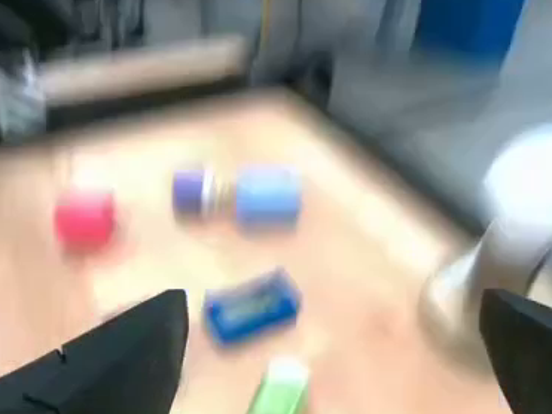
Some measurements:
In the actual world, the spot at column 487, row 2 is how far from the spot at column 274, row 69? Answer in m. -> 2.59
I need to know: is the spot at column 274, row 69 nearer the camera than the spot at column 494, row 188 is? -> nope
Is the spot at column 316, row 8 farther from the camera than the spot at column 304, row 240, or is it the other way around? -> spot at column 316, row 8
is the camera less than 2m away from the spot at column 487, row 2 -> nope
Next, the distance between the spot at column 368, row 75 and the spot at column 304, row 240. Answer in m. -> 2.52
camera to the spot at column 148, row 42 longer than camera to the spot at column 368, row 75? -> nope
